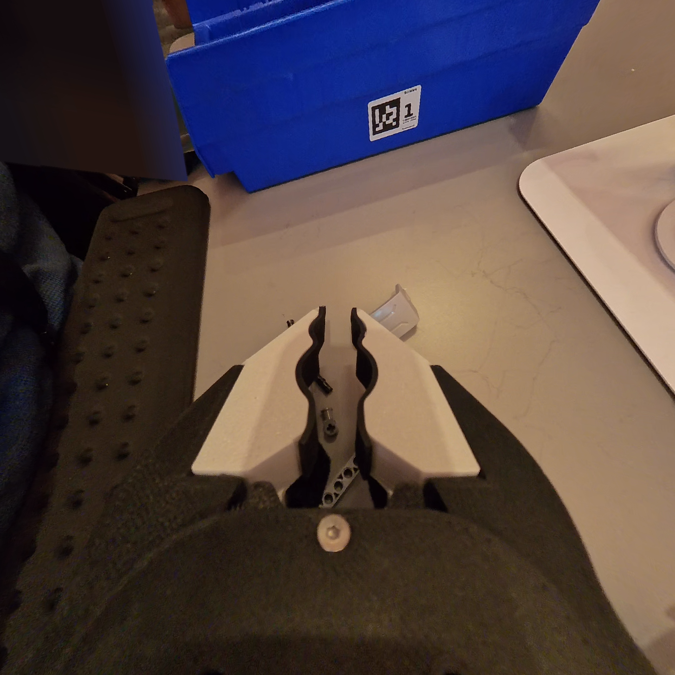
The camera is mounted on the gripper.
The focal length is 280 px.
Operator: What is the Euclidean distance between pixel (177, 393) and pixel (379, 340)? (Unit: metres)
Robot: 0.143 m
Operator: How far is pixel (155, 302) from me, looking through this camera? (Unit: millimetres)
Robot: 201 mm
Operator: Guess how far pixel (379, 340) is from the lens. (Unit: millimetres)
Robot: 107 mm
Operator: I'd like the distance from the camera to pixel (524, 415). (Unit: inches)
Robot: 6.1 in
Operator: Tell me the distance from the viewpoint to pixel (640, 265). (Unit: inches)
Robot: 6.8 in
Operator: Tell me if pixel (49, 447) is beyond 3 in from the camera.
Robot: Yes
